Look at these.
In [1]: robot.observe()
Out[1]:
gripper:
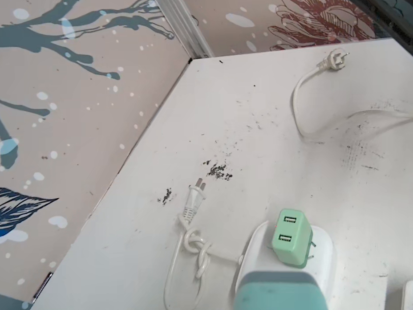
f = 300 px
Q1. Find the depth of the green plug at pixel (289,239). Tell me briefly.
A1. It's about 27.2 centimetres away.

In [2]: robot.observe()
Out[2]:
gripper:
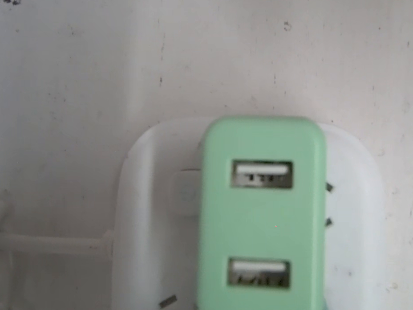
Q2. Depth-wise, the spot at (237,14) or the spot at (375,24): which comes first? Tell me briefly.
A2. The spot at (375,24) is in front.

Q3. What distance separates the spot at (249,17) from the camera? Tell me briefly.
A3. The spot at (249,17) sits about 13.9 centimetres away.

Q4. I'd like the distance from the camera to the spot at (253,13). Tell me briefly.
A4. The depth is 13.8 centimetres.

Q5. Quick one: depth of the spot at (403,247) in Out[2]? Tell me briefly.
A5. Approximately 11.4 centimetres.

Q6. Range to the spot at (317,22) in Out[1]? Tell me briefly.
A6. Approximately 57.0 centimetres.

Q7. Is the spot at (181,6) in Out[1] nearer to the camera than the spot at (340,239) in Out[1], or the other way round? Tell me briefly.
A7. The spot at (340,239) in Out[1] is nearer the lens.

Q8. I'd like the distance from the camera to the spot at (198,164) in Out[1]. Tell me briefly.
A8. The camera is 51.5 centimetres from the spot at (198,164) in Out[1].

